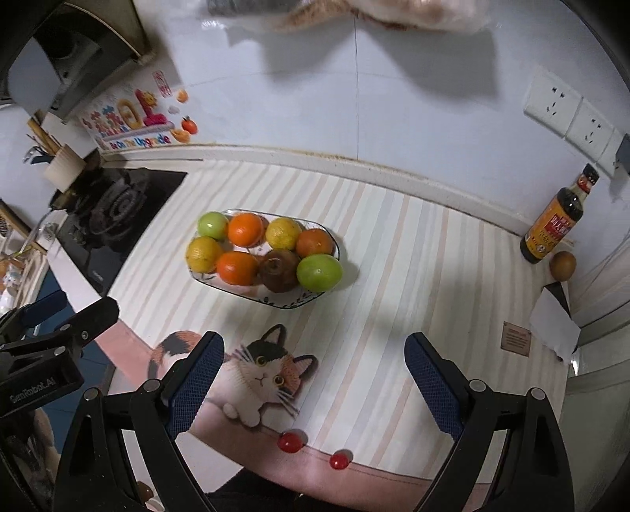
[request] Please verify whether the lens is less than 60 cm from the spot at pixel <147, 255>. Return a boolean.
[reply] true
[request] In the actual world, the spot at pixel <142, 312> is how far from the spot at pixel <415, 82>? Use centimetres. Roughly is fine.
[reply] about 63 cm
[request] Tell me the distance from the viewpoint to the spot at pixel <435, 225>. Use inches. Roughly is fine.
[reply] about 16 in
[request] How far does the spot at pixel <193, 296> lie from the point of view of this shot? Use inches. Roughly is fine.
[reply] about 16 in
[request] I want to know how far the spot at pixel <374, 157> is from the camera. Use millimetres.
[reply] about 427 mm
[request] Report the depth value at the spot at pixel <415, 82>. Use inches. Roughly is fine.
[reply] about 10 in
